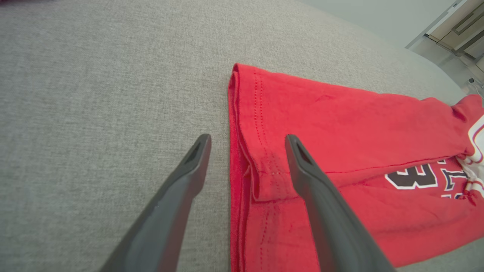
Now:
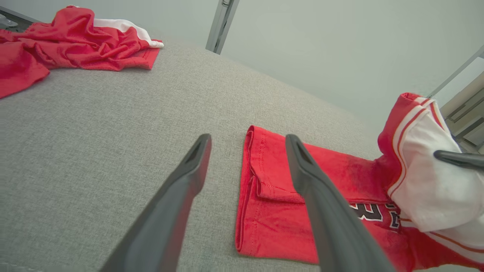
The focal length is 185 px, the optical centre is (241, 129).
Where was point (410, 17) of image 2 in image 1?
out of view
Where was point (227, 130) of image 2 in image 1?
[217, 85]
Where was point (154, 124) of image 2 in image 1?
[75, 100]
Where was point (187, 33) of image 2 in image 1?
out of view
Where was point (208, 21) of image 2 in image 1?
out of view
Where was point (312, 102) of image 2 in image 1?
[330, 20]
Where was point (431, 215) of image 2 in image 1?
out of view
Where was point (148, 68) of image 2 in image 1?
out of view
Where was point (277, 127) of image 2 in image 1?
[297, 66]
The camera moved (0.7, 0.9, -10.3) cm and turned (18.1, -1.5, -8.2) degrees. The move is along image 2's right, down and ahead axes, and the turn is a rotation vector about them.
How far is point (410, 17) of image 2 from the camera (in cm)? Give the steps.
Same point in image 1: out of view, so can't triangulate
Depth ≈ 60.9 cm
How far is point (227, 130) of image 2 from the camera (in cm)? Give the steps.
Same point in image 1: (217, 85)
Lens distortion: small
Corrected for the turn = (217, 85) rotated by (-18.1, 1.5, 8.2) degrees = (225, 142)
Disparity in y = 142 − 130 = 12 px
Pixels from centre = 142 − 129 = 13 px
Depth = (focal length × move down − pixels from centre × move ahead) ÷ disparity = (185 × 0.9 − 13 × (-10.3)) ÷ 12 = (166.5 − (-133.9)) ÷ 12 = 300.4 ÷ 12 = 25.0 cm
